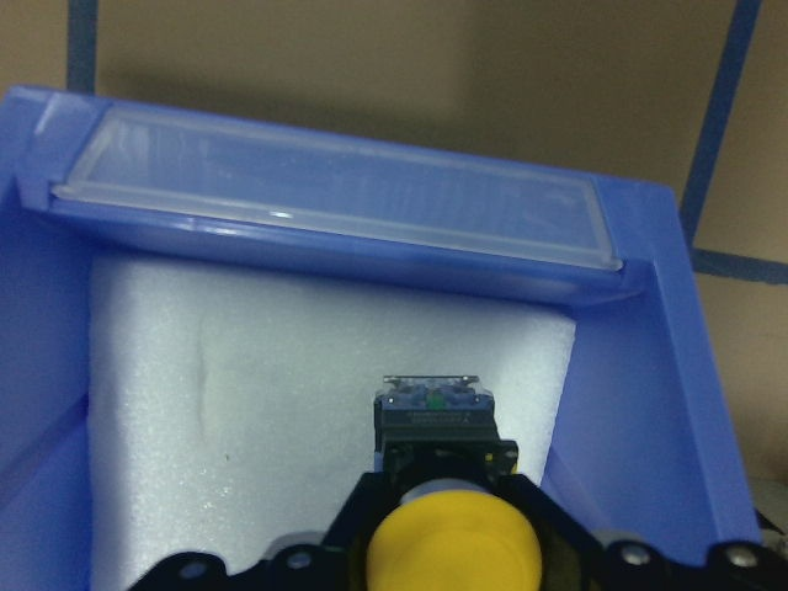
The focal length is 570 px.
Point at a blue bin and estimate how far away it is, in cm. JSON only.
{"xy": [102, 172], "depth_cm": 15.2}
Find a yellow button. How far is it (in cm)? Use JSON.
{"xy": [452, 541], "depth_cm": 12.6}
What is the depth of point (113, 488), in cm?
21.0
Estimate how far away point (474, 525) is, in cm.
12.8
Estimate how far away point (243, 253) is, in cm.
17.6
